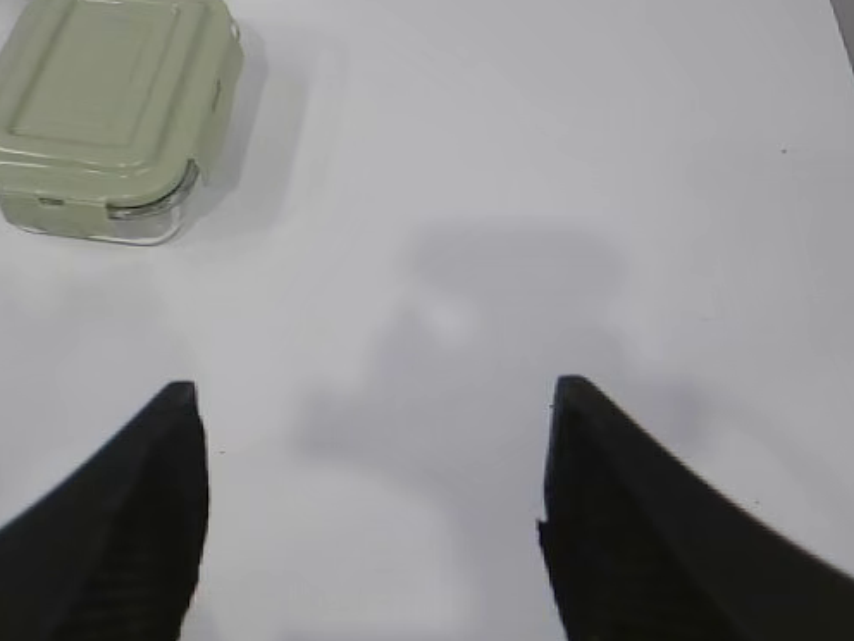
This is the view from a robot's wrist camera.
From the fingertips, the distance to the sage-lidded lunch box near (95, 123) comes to 29 cm.
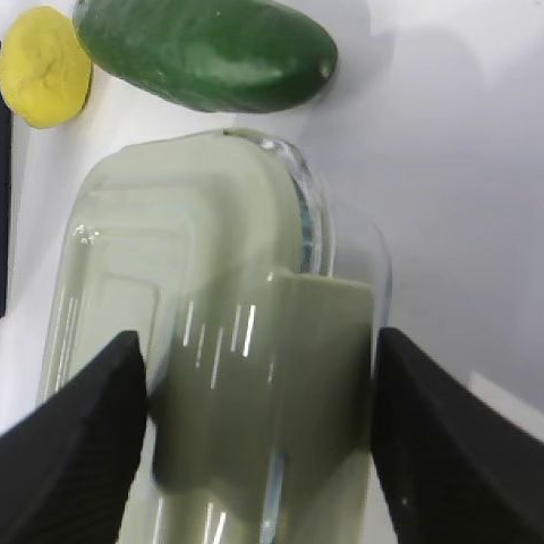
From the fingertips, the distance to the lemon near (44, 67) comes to 25 cm.
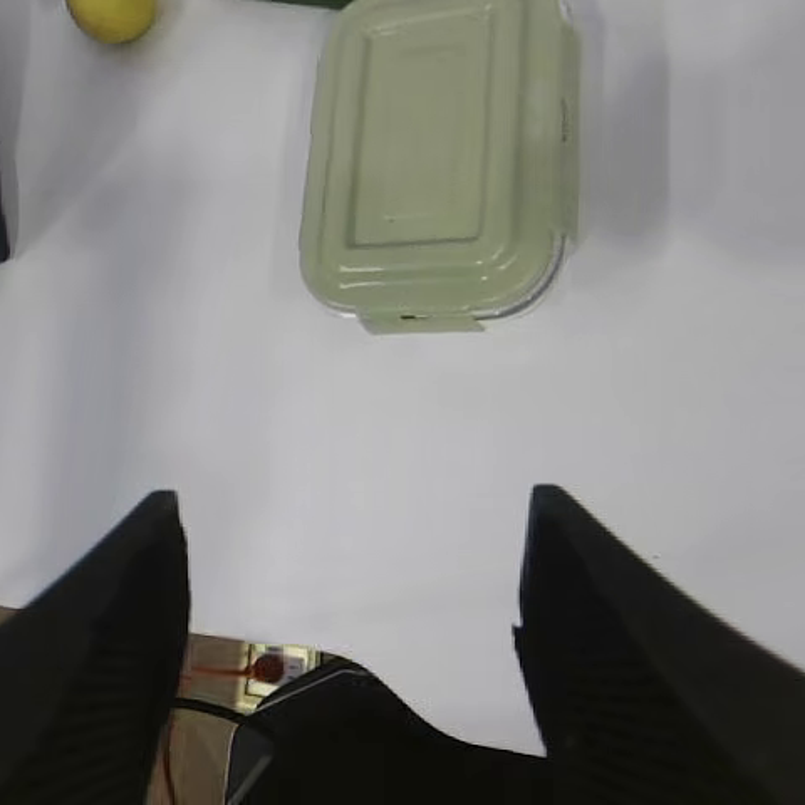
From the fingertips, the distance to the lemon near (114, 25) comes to 41 cm.
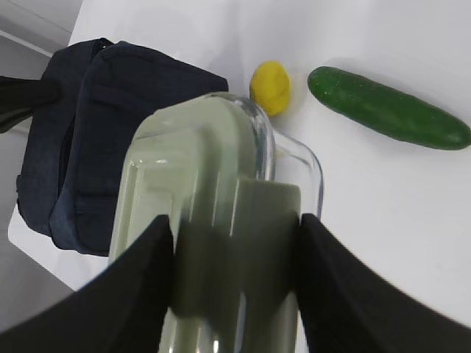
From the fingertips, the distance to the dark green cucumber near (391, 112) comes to 27 cm.
